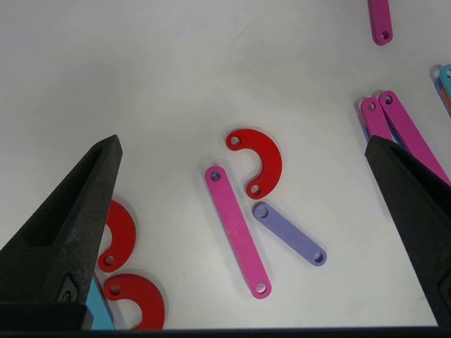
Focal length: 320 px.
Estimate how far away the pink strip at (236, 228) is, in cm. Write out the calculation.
Physical span ≈ 13.1 cm
Opposite edges: (211, 167), (264, 297)
Span in pixels = √((264 − 211)² + (297 − 167)²) = 140 px
Distance from the camera = focal length × physical span ÷ span in pixels = 320 × 13.1 ÷ 140 = 29.9 cm
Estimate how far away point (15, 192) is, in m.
0.283
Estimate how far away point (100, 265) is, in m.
0.282
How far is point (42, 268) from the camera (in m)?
0.069
